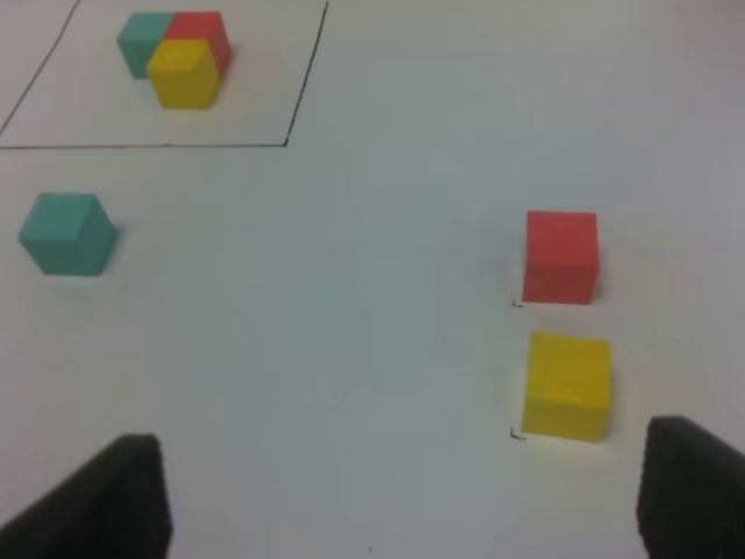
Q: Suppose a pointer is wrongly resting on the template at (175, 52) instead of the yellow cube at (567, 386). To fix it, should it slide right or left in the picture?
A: right
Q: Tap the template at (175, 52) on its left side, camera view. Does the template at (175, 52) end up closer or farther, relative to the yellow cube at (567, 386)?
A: closer
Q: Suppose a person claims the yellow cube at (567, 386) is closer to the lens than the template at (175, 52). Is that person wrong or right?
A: right
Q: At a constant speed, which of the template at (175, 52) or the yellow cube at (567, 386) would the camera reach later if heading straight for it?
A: the template
